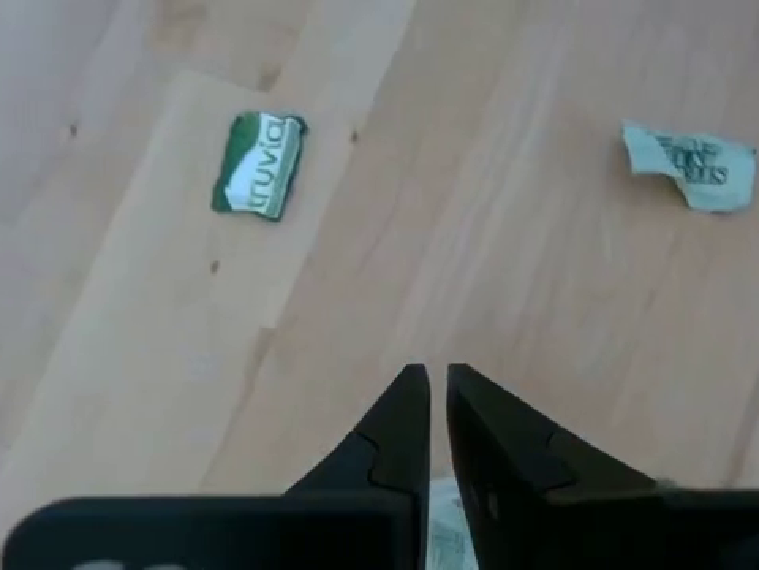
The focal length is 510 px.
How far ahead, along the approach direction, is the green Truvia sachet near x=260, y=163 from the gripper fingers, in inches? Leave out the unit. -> 5.0
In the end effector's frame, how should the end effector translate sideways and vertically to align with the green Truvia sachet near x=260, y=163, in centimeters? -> left 6.4, up 3.2
